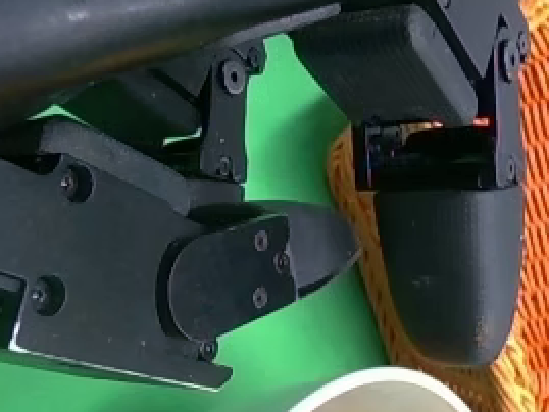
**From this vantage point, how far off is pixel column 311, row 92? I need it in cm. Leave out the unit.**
36.5

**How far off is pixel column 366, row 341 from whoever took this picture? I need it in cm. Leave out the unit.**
38.7

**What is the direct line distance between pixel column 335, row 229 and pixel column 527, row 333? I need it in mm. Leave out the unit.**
383

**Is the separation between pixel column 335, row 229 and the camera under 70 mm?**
No

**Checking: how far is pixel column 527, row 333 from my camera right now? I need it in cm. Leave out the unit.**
48.8

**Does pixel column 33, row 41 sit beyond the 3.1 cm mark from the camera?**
Yes

